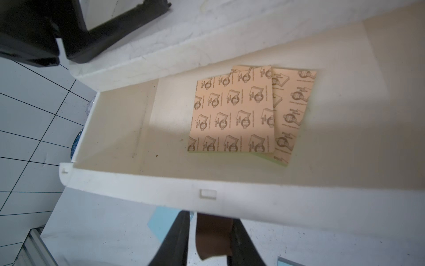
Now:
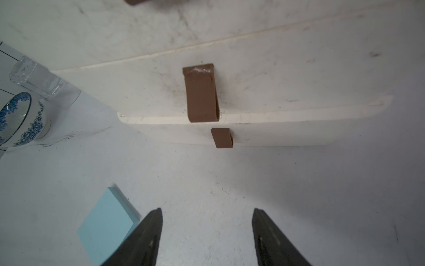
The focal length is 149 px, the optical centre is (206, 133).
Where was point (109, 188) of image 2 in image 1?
hidden
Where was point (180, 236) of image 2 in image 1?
hidden
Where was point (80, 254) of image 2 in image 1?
[154, 238]
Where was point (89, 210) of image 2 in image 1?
[156, 207]
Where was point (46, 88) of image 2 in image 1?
hidden
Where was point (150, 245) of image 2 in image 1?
on the gripper
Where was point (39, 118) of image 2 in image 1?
hidden
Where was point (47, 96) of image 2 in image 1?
hidden
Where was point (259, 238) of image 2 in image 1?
on the gripper
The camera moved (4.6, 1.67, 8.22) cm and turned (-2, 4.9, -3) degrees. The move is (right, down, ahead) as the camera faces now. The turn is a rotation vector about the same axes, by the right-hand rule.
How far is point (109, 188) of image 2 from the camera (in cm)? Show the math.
Same point in image 1: hidden, so can't triangulate
Depth ~ 24.4 cm
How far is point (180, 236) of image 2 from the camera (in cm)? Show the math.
Same point in image 1: hidden, so can't triangulate
Depth ~ 19.4 cm
